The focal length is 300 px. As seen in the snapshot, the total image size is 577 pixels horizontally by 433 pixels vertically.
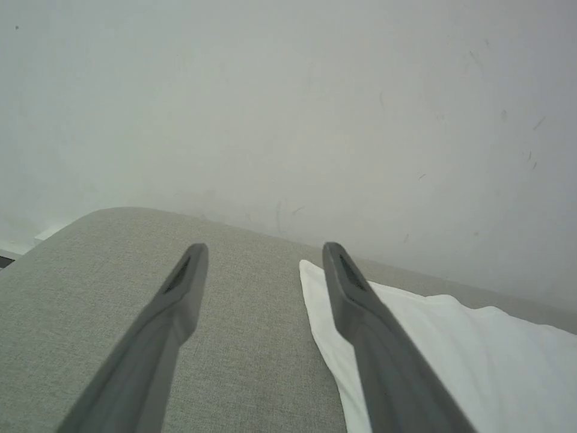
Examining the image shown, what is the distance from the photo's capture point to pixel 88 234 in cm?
38.6

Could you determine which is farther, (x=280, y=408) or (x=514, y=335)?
(x=514, y=335)

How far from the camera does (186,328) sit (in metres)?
0.082

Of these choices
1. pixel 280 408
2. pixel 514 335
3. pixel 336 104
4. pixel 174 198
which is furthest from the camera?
pixel 174 198

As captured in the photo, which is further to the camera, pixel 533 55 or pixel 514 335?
pixel 533 55

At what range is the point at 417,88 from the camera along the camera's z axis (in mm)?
482

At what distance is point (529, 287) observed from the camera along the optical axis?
0.642 m

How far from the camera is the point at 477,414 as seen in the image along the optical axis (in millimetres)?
255

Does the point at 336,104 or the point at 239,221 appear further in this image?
the point at 239,221

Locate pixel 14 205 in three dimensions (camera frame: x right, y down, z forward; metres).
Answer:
(-0.648, -0.026, 0.656)

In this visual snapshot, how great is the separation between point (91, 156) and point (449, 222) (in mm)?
728

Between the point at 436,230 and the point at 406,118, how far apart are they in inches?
9.21

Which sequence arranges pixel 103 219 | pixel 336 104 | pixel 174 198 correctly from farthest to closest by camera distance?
1. pixel 174 198
2. pixel 336 104
3. pixel 103 219

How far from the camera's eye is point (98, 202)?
633 millimetres

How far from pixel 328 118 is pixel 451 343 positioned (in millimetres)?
375

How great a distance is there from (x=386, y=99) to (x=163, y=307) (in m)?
0.510

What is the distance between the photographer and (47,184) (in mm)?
622

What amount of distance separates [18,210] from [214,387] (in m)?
0.740

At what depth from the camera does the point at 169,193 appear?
60.8cm

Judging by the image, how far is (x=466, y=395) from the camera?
26.8 cm

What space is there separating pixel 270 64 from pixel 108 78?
29.6 centimetres

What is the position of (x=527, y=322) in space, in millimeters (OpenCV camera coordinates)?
(312, 139, 393)

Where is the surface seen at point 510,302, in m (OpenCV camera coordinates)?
(0.341, 0.132, 0.464)
